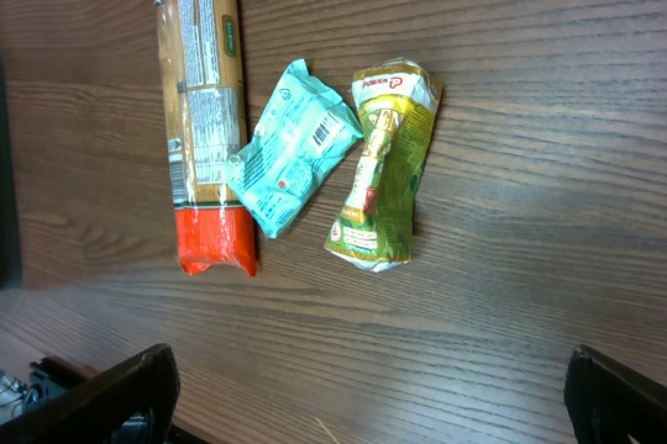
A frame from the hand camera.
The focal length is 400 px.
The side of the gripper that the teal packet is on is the left.
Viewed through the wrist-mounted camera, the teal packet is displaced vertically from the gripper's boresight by 7 millimetres up.
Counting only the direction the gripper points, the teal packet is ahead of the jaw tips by 235 millimetres.
